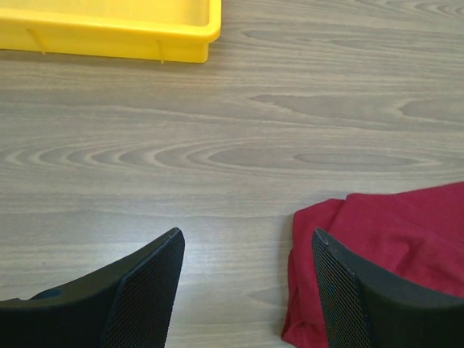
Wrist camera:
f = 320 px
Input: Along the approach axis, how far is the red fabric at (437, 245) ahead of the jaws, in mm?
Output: 69 millimeters.
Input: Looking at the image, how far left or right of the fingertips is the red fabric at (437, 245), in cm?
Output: 17.0 centimeters to the right.
